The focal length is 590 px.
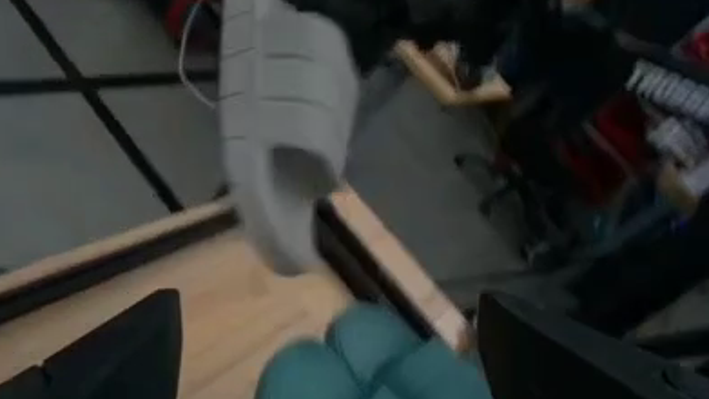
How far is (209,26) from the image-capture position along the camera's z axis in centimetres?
285.5

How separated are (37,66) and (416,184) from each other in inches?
79.98

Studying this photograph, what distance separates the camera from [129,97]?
7.106 ft

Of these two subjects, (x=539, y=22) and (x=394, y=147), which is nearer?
(x=539, y=22)

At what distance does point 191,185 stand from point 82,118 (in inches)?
17.20

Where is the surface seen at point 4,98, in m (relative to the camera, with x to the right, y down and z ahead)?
(-1.096, -0.319, 1.722)

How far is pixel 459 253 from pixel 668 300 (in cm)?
249.8

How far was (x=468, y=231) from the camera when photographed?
336.9cm

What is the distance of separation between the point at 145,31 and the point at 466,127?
2700 millimetres

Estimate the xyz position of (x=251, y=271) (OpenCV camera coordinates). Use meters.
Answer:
(-0.120, 0.083, 0.669)

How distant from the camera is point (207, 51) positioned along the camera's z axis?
9.270 feet

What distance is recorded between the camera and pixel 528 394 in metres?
0.092

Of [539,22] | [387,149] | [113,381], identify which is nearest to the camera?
[113,381]

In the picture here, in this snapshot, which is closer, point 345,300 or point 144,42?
point 345,300

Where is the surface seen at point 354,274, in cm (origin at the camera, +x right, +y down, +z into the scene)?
(-0.2, 9.9, 77.6)

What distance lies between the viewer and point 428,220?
312.4cm

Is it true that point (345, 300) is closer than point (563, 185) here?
Yes

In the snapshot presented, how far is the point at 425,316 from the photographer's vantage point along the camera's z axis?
2.640 ft

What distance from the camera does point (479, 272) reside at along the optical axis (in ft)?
10.175

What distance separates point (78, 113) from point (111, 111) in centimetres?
14.0

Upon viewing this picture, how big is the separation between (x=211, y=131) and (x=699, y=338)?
76.47 inches

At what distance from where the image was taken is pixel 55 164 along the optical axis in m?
1.693

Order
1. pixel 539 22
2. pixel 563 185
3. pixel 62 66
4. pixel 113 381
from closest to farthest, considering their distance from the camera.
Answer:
1. pixel 113 381
2. pixel 539 22
3. pixel 62 66
4. pixel 563 185
